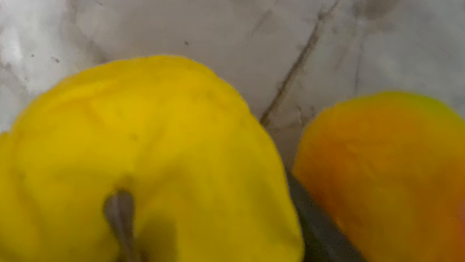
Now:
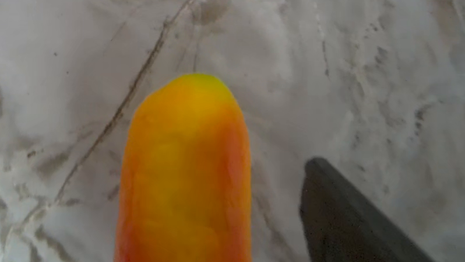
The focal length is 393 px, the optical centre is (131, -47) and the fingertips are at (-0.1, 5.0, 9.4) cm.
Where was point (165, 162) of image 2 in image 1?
[386, 211]
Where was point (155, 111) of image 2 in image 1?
[362, 140]
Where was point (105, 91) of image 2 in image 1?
[248, 91]
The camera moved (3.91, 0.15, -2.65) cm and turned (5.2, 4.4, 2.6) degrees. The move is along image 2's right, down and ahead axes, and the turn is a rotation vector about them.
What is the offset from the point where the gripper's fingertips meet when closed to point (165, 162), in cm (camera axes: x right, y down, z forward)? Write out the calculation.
In image 1: (386, 211)
Lens distortion: small
Corrected for the turn = (386, 211) rotated by (-5.2, -4.4, -2.6) degrees = (372, 239)
Disparity in x = 372 − 165 = 207 px
Pixels from centre = 372 − 131 = 241 px
Depth = (focal length × move right − pixels from centre × move ahead) ÷ disparity = (393 × 3.91 − 241 × (-2.65)) ÷ 207 = (1536.63 − (-638.65)) ÷ 207 = 2175.28 ÷ 207 = 10.5 cm
Right of the camera ≈ 0.9 cm
Down from the camera ≈ 5.2 cm
Offset = (right, down, depth) − fingertips = (0.9, 5.2, 10.5) − (-0.1, 5.0, 9.4) = (1.0, 0.2, 1.1) cm
Between the fingers? maybe
